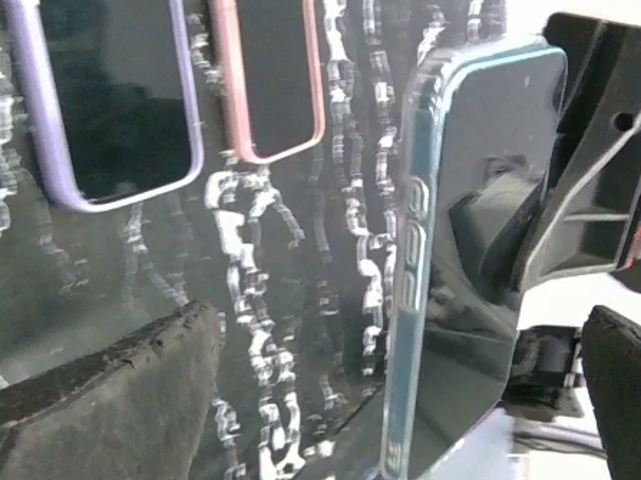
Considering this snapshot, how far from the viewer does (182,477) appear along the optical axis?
0.126 metres

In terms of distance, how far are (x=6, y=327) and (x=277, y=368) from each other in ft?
0.595

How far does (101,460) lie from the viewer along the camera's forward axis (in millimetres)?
92

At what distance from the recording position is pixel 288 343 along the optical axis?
414 mm

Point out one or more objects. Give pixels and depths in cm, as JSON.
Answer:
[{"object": "purple-rimmed phone", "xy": [105, 39], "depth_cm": 26.8}, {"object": "case", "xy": [463, 241], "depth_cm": 17.4}]

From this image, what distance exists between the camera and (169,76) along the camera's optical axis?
0.298m

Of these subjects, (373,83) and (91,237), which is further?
(373,83)

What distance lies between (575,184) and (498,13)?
1.850 ft

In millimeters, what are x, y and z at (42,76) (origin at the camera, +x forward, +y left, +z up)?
(248, 103, 62)

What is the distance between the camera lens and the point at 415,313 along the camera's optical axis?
170mm

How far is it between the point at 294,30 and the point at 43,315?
0.209 m

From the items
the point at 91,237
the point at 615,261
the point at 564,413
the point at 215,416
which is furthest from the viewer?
the point at 564,413

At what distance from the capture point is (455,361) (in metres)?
0.197

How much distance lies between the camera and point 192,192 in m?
0.331

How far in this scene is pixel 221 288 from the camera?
35.5cm

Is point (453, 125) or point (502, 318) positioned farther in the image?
point (502, 318)

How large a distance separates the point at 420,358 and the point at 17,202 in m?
0.171

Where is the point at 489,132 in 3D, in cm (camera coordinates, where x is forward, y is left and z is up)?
(16.2, -4.6, 2.9)
